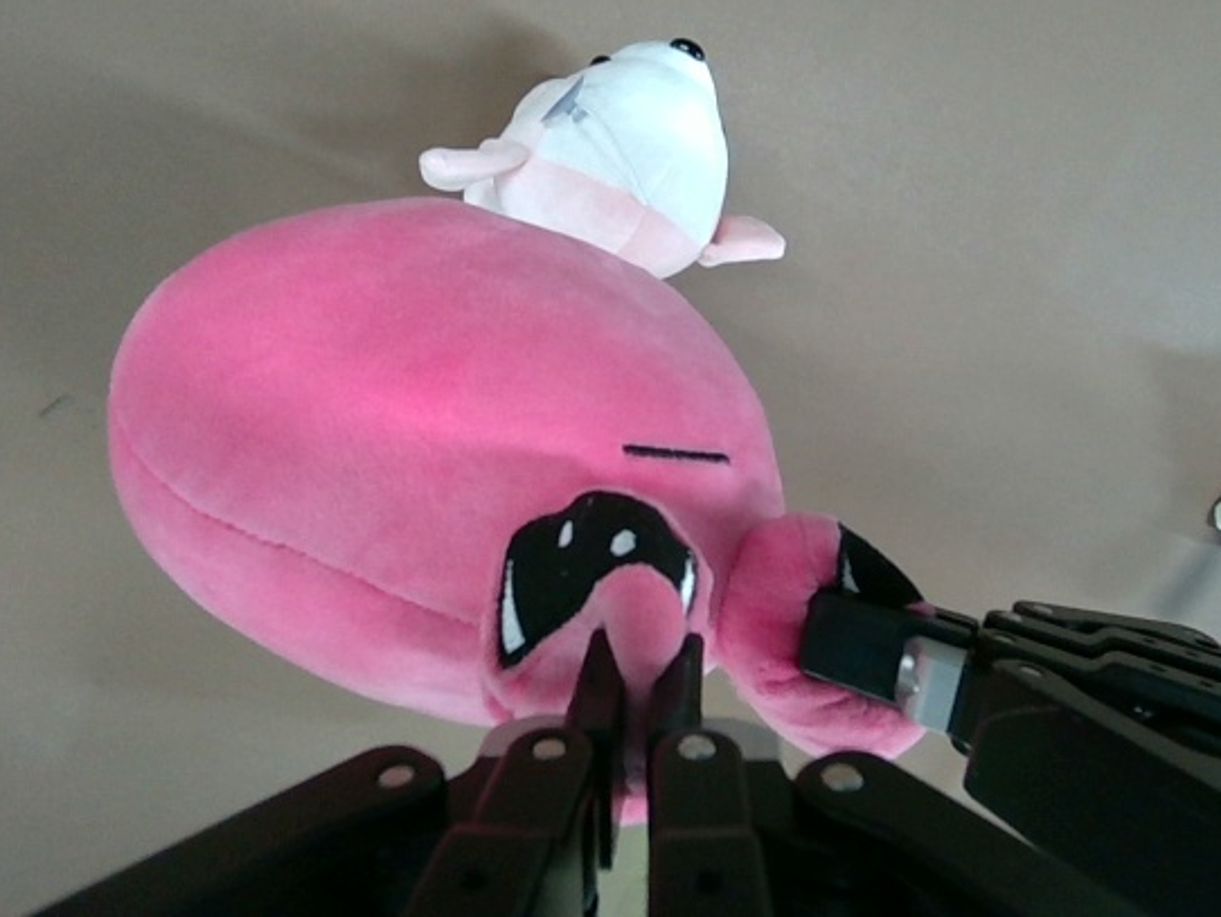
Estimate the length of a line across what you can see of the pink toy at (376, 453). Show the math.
Actual size ≈ 15.0 cm
Edges: (111, 431), (780, 488)
Size in pixels = √((780 − 111)² + (488 − 431)²) = 671 px
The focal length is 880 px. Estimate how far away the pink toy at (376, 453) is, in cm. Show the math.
Depth = focal length × actual size / size in pixels = 880 × 15.0 / 671 = 19.7 cm
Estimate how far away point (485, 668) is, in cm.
15.7
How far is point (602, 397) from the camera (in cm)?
18.8
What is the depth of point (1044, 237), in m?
0.649
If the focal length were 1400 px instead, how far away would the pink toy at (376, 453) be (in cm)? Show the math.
Depth = focal length × actual size / size in pixels = 1400 × 15.0 / 671 = 31.3 cm
